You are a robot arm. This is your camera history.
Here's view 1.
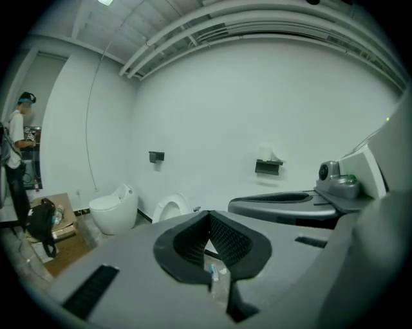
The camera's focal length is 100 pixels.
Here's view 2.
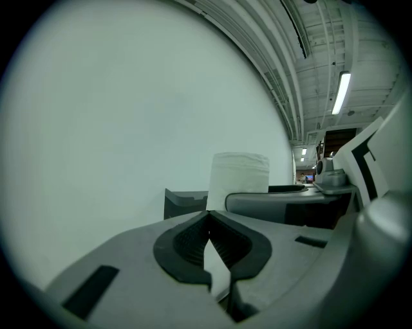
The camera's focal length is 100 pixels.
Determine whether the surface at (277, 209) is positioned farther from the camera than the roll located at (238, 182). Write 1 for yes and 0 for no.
0
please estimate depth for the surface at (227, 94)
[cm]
45.8 cm or so.
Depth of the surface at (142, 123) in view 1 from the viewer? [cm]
About 133.7 cm.
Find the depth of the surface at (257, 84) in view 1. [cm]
That's 64.1 cm.
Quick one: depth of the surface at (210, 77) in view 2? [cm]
About 38.0 cm from the camera.
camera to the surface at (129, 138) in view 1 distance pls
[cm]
It's roughly 154.7 cm from the lens.
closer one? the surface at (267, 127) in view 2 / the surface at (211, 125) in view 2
I'd say the surface at (211, 125) in view 2.
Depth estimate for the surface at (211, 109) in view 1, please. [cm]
Estimated at 83.5 cm.
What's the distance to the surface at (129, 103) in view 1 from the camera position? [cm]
Depth: 143.8 cm.
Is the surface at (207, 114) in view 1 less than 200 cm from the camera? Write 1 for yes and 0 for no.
1
